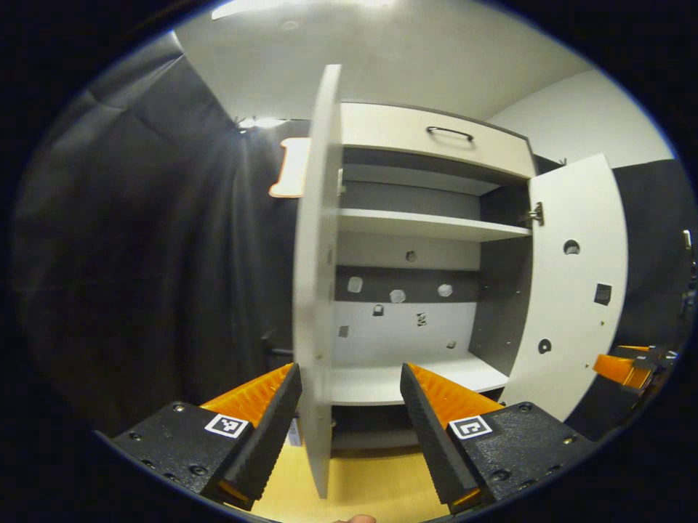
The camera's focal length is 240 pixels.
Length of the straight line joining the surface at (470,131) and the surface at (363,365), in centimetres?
69.1

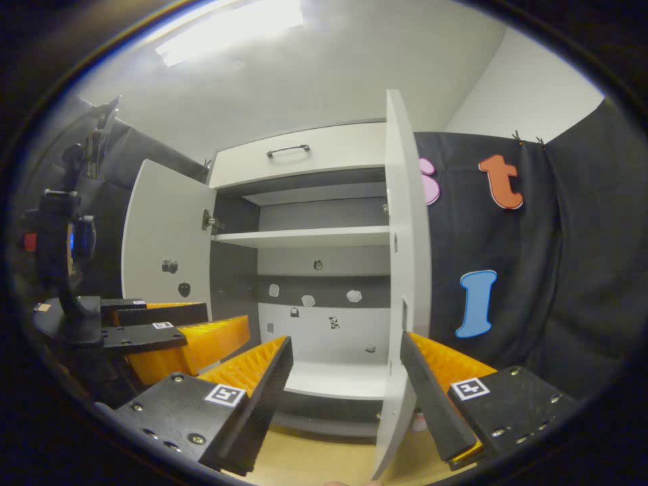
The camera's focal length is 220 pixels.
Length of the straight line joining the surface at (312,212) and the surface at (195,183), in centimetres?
38.3

